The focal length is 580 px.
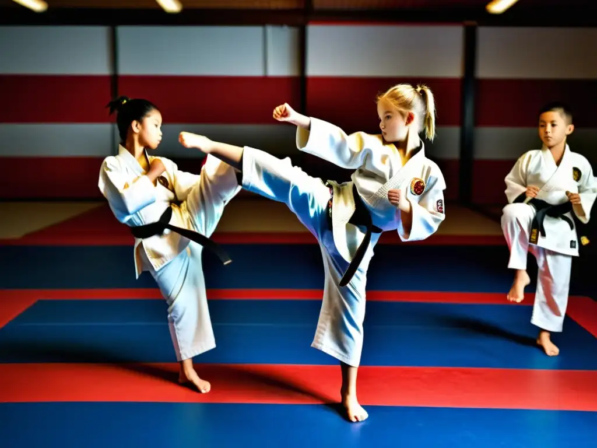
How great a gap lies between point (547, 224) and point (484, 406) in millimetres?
1007

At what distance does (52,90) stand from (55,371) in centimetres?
686

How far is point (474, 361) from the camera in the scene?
108 inches

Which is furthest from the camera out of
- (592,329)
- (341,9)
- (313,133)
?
(341,9)

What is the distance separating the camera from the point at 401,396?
7.75ft

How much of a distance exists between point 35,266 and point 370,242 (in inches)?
129

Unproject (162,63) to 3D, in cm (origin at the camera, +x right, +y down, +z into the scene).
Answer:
(-198, -234, 838)

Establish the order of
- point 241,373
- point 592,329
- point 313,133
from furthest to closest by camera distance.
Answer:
point 592,329
point 241,373
point 313,133

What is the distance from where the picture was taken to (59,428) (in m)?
2.07

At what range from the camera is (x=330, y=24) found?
818 centimetres

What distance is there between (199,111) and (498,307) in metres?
6.03

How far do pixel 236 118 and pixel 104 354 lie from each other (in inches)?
241

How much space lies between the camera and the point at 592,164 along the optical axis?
323 inches

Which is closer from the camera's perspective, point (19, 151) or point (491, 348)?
point (491, 348)

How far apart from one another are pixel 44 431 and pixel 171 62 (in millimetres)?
7107

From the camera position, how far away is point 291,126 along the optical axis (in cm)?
845

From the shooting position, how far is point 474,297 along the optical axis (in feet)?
12.5

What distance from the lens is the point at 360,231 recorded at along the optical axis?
222 cm

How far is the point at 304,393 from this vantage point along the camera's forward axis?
7.89 feet

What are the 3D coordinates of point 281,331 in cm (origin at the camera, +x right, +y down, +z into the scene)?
(-9, 58, 313)

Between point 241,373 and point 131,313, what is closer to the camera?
point 241,373

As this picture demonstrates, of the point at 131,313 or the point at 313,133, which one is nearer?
the point at 313,133

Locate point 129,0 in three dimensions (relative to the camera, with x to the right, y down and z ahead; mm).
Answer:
(-2358, -3105, 8023)
